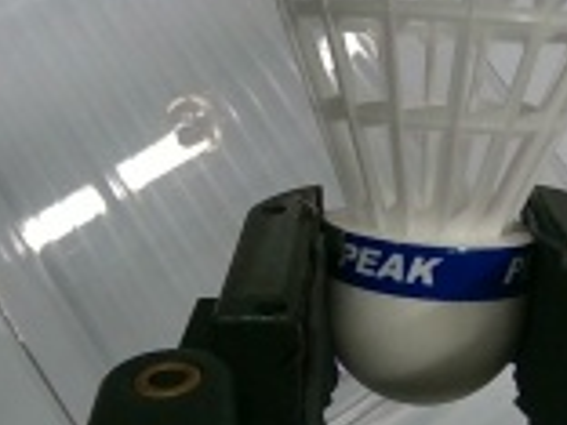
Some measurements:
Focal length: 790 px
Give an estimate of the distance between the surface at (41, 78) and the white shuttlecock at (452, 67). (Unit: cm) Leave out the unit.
26.2
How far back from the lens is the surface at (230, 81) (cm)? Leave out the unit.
31.4
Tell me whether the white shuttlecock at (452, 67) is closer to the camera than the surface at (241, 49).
Yes
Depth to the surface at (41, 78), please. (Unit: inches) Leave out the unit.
12.4
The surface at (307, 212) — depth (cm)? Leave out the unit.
10.3
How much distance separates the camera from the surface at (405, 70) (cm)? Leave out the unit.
8.2
